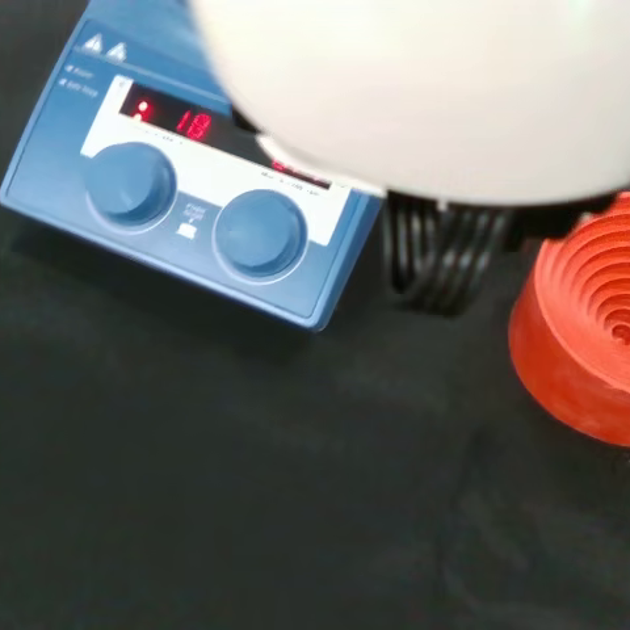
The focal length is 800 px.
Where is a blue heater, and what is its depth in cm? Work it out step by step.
Pixel: (206, 198)
Endpoints: (46, 85), (372, 222)
Size in the image = √((372 − 46)² + (222 − 85)²) = 354 px
Real size ≈ 16.1 cm
Depth = focal length × real size / size in the image = 800 × 16.1 / 354 = 36.4 cm
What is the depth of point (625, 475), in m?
0.329
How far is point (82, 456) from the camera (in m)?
0.333
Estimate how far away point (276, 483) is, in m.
0.327
